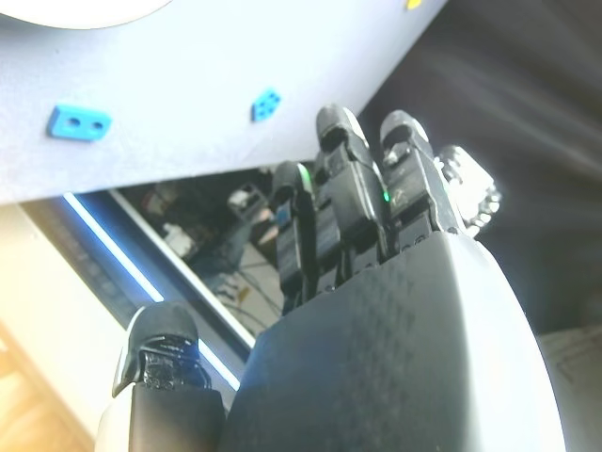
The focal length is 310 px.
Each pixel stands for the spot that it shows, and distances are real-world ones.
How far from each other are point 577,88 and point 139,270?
1024 millimetres

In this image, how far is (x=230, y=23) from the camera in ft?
1.004

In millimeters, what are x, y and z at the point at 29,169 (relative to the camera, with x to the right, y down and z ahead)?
(-249, -61, 257)

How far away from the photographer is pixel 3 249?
17.48 inches

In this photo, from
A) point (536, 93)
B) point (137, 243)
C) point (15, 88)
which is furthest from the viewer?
point (536, 93)

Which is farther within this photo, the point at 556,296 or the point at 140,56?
the point at 556,296

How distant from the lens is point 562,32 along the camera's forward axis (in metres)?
0.681

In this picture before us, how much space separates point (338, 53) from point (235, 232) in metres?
1.111

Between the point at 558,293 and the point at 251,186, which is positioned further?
the point at 251,186

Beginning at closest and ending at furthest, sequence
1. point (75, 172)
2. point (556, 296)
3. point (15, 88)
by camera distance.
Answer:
point (15, 88) → point (75, 172) → point (556, 296)

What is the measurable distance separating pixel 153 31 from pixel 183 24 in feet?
0.095

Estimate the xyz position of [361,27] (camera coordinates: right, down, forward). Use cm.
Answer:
(6.5, -34.9, 50.6)

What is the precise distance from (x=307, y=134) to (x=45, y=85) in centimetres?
48.5

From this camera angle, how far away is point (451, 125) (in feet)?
2.799

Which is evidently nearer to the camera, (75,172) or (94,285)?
(75,172)

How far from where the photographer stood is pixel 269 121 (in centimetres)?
50.4

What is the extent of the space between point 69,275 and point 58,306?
4.8 centimetres

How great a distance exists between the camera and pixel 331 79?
1.835 ft

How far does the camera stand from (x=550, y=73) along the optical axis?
72.9cm

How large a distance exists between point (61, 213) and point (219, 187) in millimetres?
1036

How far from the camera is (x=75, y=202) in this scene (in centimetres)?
53.7

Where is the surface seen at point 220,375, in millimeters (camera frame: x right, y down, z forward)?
(-161, 213, 489)

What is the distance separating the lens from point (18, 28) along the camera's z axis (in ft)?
0.602
